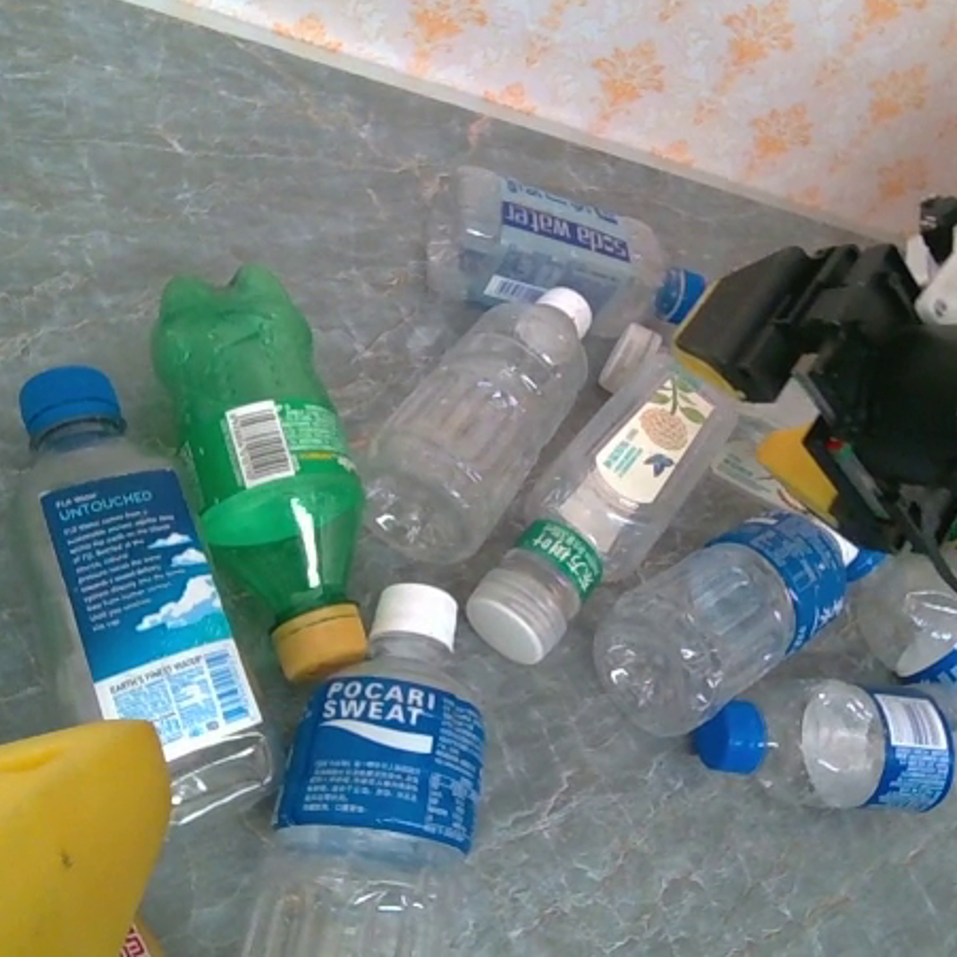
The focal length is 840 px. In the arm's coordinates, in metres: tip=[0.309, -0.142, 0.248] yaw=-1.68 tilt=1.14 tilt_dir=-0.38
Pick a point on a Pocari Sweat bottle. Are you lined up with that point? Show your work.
Pocari Sweat bottle: pixel (383, 754)
Going straight down, the gripper lands at: (209, 931)
Error right in the image ≈ 0.031 m
Error up in the image ≈ 0.045 m
Image right, in the arm's axes = (cos(yaw), sin(yaw)) = (cos(-1.68), sin(-1.68)) = (-0.109, -0.994)
Image up, in the arm's axes = (-sin(yaw), cos(yaw)) = (0.994, -0.109)
Move = error right × image right + error up × image up = 0.031 × (-0.109, -0.994) + 0.045 × (0.994, -0.109) = (0.041, -0.036) m
Goal = tip + move = (0.309, -0.142) + (0.041, -0.036) = (0.350, -0.178) m
Length of the move = √(0.041² + (-0.036)²) = 0.055 m
Lined up (within 0.02 m)? 0.055 ≥ 0.02, so no
